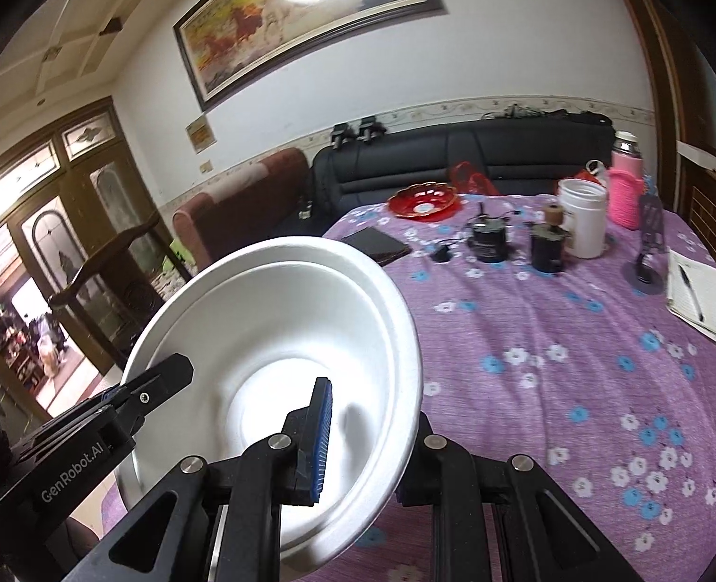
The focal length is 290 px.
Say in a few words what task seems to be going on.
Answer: Picking up or moving a bowl.
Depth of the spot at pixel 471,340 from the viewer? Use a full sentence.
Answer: The distance between the lens and the spot at pixel 471,340 is 1.0 feet.
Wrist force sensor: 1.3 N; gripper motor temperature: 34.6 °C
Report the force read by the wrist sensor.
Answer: The wrist force sensor reads 1.3 N.
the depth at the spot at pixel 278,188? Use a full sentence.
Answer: The camera depth at the spot at pixel 278,188 is 5.2 feet.
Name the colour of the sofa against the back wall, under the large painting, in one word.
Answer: Black
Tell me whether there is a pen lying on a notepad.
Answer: Yes, a pen is lying on a notepad.
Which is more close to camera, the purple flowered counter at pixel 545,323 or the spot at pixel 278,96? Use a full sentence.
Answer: Between the purple flowered counter at pixel 545,323 and the spot at pixel 278,96, the one more in the foreground is the purple flowered counter at pixel 545,323.
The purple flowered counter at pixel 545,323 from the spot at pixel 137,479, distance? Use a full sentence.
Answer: Measured in 3D, the distance from the purple flowered counter at pixel 545,323 to the spot at pixel 137,479 is 1.2 feet.
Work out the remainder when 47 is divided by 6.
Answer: The remainder is 5.
